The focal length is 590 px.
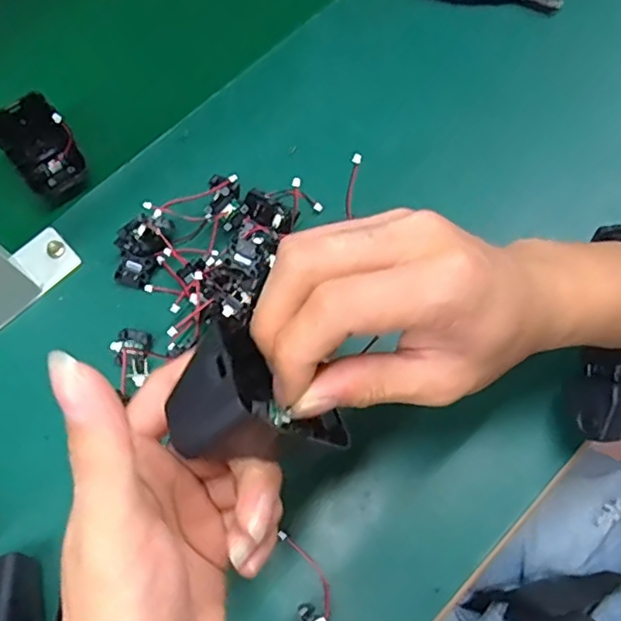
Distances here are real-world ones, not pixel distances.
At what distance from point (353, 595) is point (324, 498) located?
5.4 cm

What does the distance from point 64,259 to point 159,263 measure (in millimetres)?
71

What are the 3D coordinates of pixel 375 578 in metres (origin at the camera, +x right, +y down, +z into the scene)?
(0.036, 0.150, 0.326)

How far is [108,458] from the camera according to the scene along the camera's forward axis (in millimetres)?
184

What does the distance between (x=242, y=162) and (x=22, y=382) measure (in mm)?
215

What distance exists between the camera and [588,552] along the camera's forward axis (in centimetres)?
41.6

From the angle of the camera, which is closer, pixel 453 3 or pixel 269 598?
pixel 269 598

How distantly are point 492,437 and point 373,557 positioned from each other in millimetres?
97

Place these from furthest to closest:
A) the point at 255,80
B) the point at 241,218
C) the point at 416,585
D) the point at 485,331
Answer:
the point at 255,80, the point at 241,218, the point at 416,585, the point at 485,331

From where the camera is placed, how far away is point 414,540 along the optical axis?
13.00 inches

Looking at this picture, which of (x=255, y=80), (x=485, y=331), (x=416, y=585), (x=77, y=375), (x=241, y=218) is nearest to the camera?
(x=77, y=375)

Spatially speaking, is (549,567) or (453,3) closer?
(549,567)

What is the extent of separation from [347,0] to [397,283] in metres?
0.368

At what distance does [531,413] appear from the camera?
338 mm

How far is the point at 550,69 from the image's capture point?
463 millimetres

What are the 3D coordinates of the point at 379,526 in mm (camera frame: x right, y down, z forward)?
(40, 124, 335)

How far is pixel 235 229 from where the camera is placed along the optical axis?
1.284ft

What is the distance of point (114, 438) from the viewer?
0.186 meters

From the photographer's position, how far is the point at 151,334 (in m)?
0.376

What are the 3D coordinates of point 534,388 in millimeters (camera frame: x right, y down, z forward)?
(128, 45, 336)

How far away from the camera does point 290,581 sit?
0.325 m

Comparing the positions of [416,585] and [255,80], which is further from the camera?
[255,80]
